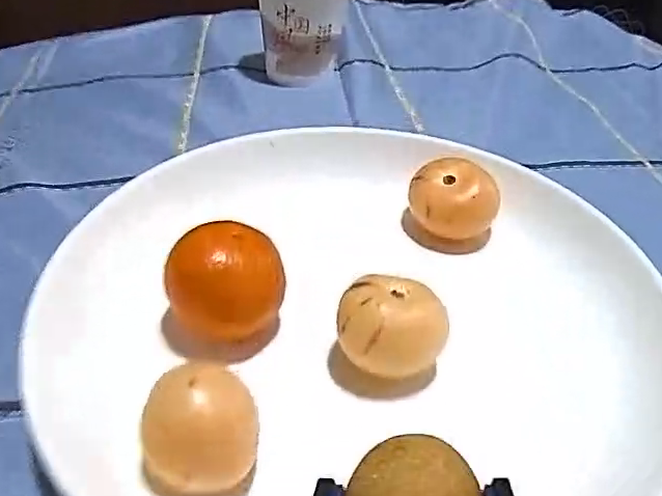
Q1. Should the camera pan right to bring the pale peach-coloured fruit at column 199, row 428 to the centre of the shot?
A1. no

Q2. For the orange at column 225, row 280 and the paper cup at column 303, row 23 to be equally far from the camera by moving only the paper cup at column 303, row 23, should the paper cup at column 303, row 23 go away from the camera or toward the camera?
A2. toward the camera

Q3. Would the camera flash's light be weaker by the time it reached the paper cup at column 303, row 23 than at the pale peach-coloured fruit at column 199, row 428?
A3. yes

